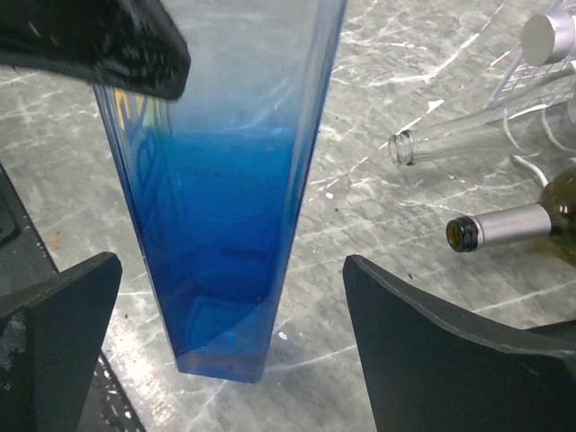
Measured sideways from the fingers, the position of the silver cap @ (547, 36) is 19.9 centimeters right.
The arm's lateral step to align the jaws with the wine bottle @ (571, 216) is 25.6 centimeters right.
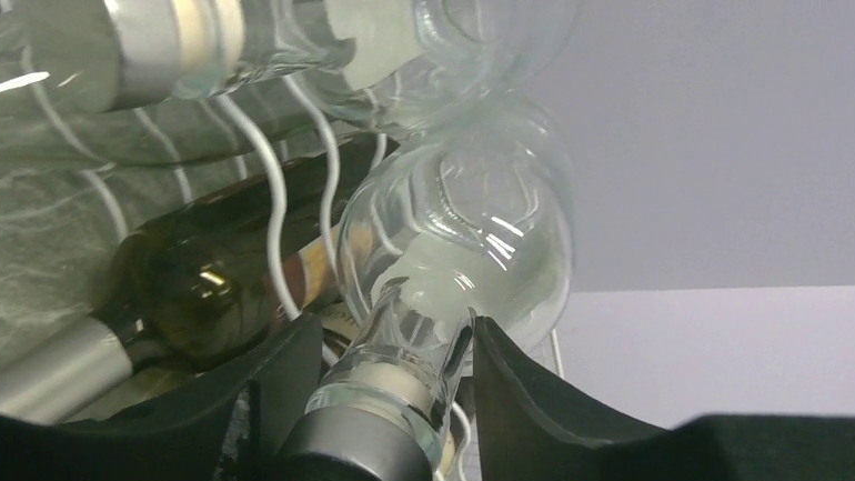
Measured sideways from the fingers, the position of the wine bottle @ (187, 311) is 8.5 centimeters left.
